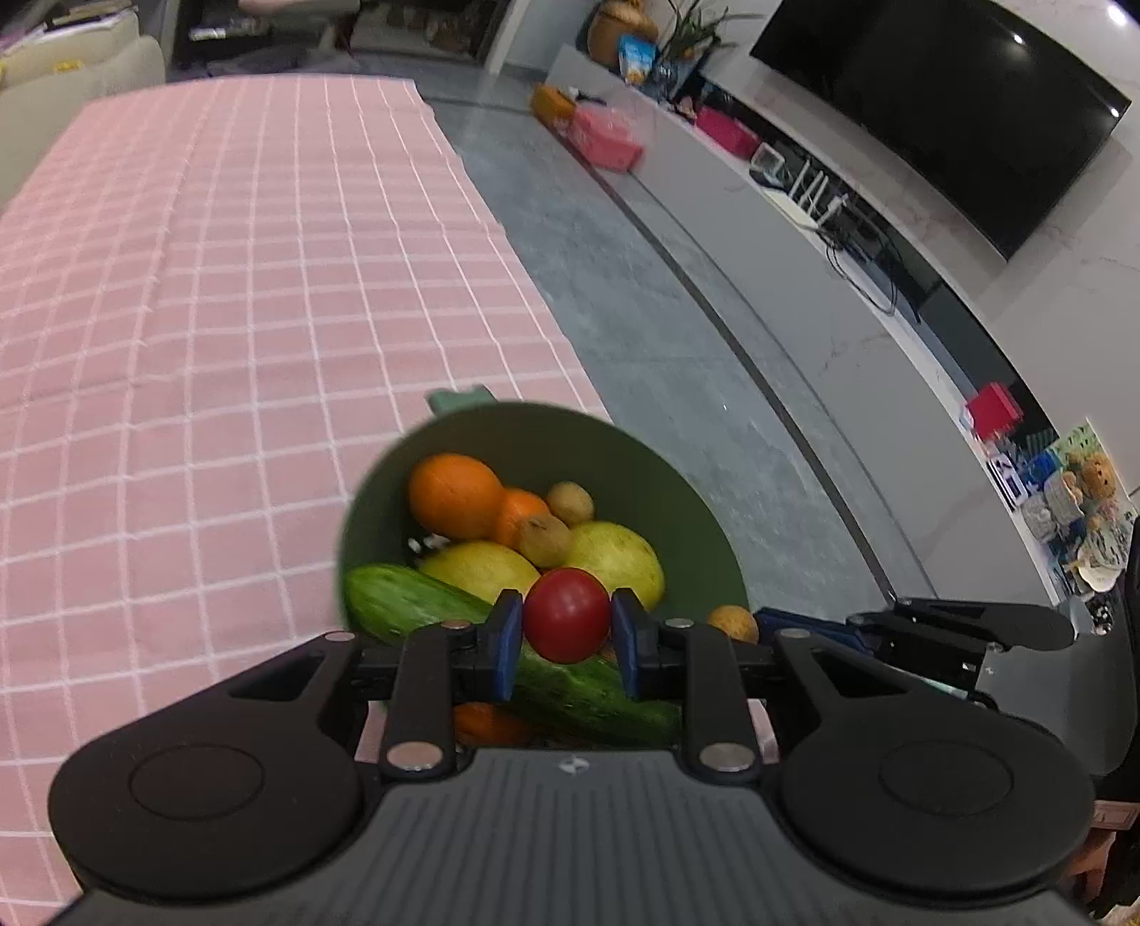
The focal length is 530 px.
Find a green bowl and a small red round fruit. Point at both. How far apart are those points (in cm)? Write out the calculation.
Green bowl: pixel (536, 445), depth ≈ 28.3 cm
Small red round fruit: pixel (568, 602), depth ≈ 14.3 cm
Difference across the image ≈ 5.5 cm
Depth difference = 28.3 - 14.3 = 14.0 cm
Distance = √(difference across the image² + depth difference²) = √(5.5² + 14.0²) = 15.0 cm
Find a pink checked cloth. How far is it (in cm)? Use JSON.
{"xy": [243, 274], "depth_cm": 34.0}
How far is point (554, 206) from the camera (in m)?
1.460
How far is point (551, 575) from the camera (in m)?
0.151
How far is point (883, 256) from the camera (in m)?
1.388
